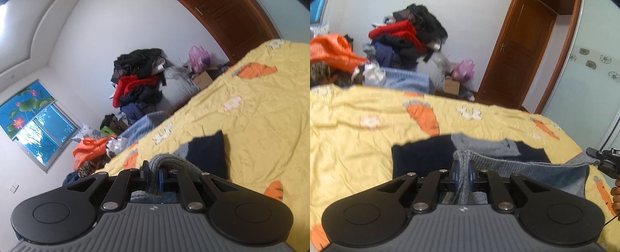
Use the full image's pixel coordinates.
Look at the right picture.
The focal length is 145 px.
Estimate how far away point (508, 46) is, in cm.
194.7
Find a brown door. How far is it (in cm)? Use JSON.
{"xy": [519, 52], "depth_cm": 201.7}
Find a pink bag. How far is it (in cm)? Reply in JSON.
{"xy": [463, 70], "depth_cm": 184.7}
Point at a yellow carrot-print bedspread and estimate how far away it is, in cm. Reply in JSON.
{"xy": [358, 135], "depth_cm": 27.3}
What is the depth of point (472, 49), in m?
1.993
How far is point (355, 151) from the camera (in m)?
0.234
